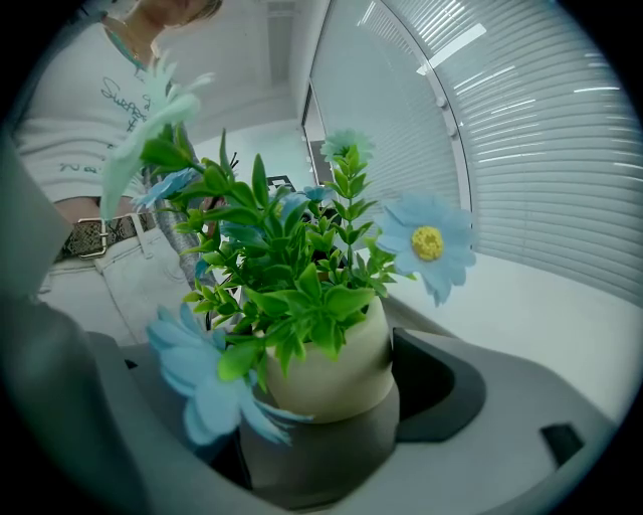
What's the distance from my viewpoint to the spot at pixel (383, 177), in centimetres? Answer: About 71.0 centimetres.
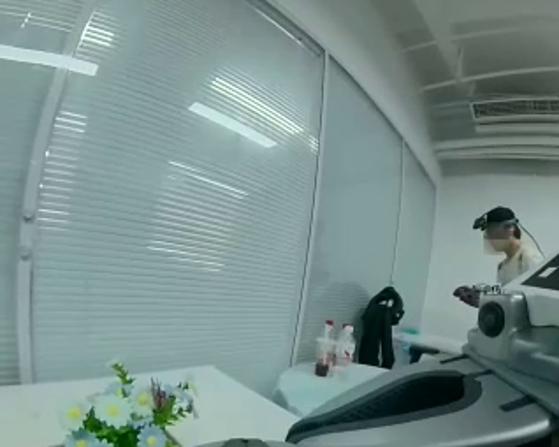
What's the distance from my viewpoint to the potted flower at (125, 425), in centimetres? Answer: About 17.4 centimetres.
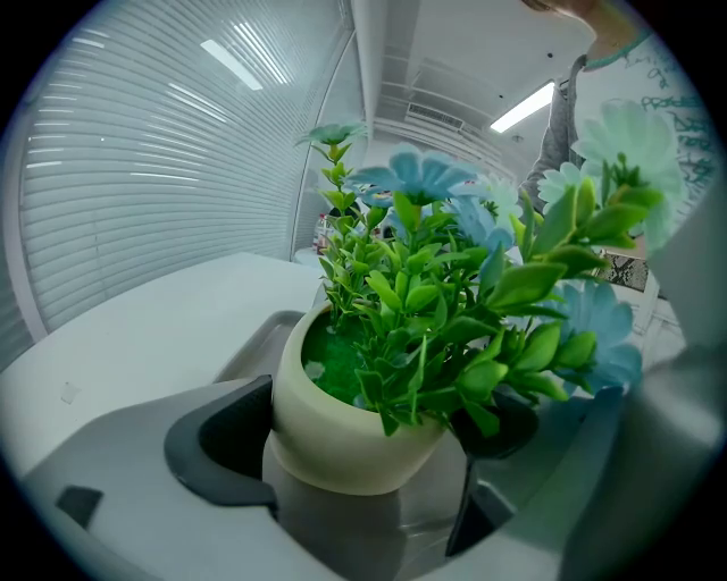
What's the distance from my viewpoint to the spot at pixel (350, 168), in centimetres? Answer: About 188.0 centimetres.
